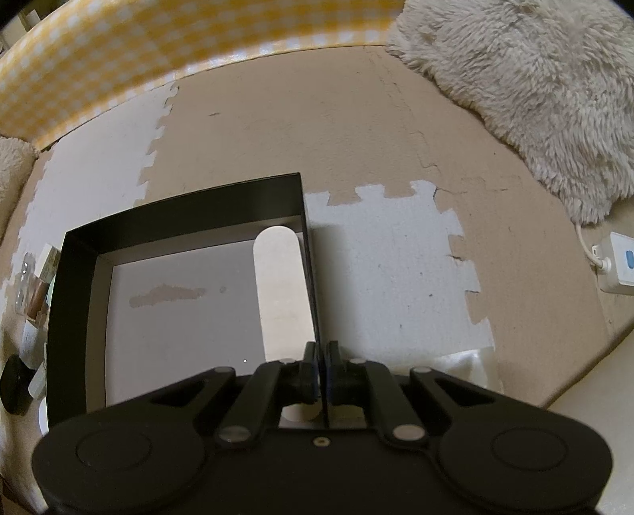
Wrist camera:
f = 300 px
| the spot at [400, 153] range from camera | 0.26 m |
| real distance the spot at [431, 283] to the spot at [223, 162] | 0.22 m |
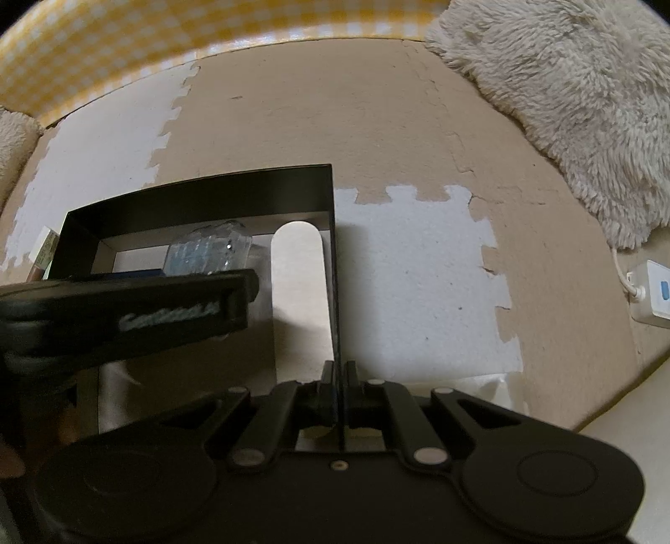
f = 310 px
| the spot at [550, 414] range from camera | 0.17 m |
| real distance the spot at [320, 30] to the spot at [372, 78] | 0.14 m |
